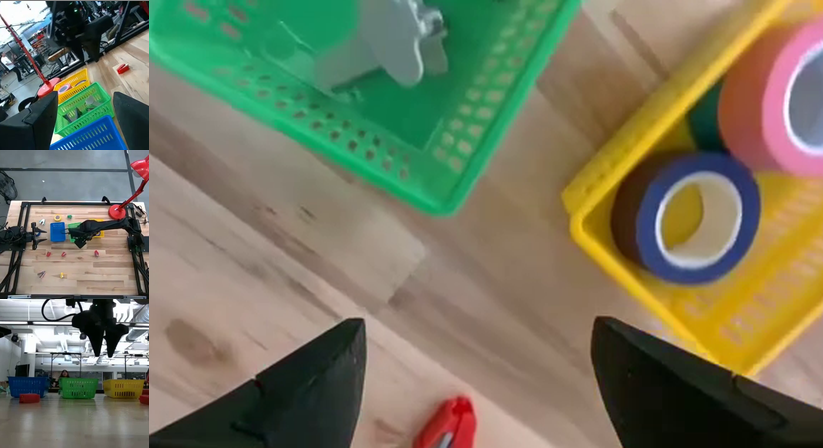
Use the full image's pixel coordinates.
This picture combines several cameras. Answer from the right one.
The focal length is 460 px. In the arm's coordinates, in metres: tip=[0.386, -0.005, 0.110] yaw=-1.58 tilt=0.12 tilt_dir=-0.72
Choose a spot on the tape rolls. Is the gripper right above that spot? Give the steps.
Tape rolls: at (812, 93)
Spot straight below the gripper: (443, 231)
Offset right in the image ≈ 0.152 m
Offset up in the image ≈ 0.062 m
Image right, in the arm's axes = (cos(yaw), sin(yaw)) = (cos(-1.58), sin(-1.58)) = (-0.009, -1.000)
Image up, in the arm's axes = (-sin(yaw), cos(yaw)) = (1.000, -0.009)
Move = offset right * image right + offset up * image up = 0.152 * (-0.009, -1.000) + 0.062 * (1.000, -0.009) = (0.061, -0.153) m
Goal = tip + move = (0.386, -0.005) + (0.061, -0.153) = (0.447, -0.158) m
Length of the move = sqrt(0.061^2 + (-0.153)^2) = 0.165 m
Lined up (within 0.02 m)? 0.165 >= 0.02, so no
